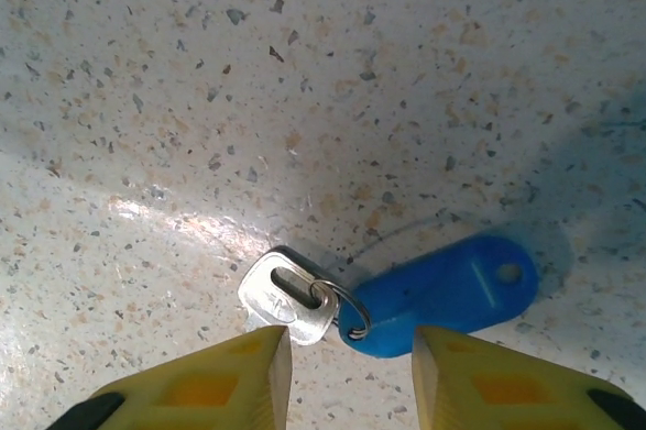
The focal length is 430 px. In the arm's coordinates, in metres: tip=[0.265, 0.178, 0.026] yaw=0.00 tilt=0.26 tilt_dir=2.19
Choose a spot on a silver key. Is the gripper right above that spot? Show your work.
Silver key: pixel (283, 298)
Where the gripper would land: (359, 315)
Gap right in the image ≈ -0.020 m
Gap up in the image ≈ 0.001 m
Image right, in the arm's axes = (cos(yaw), sin(yaw)) = (cos(0.00), sin(0.00)) = (1.000, 0.000)
Image up, in the arm's axes = (-sin(yaw), cos(yaw)) = (0.000, 1.000)
Move = gap right × image right + gap up × image up = -0.020 × (1.000, 0.000) + 0.001 × (0.000, 1.000) = (-0.020, 0.001) m
Target = tip + move = (0.265, 0.178) + (-0.020, 0.001) = (0.245, 0.179) m
Length of the move = √((-0.020)² + 0.001²) = 0.02002 m
Lined up (within 0.02 m)? 0.02002 ≥ 0.02, so no
